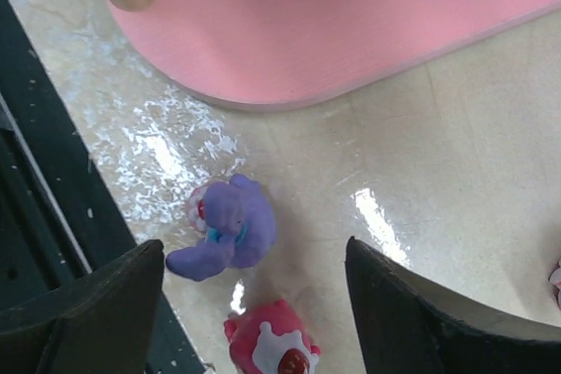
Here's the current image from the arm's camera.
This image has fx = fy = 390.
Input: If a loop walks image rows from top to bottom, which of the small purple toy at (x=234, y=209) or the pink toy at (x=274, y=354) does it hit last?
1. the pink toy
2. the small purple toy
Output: 1. the pink toy
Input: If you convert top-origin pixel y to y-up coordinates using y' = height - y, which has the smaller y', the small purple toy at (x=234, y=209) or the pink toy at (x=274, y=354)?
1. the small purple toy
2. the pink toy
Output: 2. the pink toy
